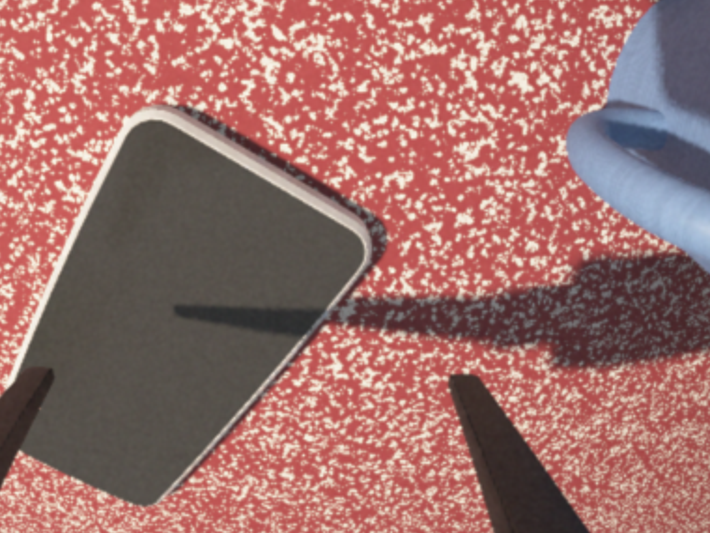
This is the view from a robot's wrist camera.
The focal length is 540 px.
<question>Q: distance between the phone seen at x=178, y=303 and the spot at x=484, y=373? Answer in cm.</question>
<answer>10.5 cm</answer>
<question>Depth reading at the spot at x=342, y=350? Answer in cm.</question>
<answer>17.0 cm</answer>
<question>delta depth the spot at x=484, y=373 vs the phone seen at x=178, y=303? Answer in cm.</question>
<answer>3.7 cm</answer>
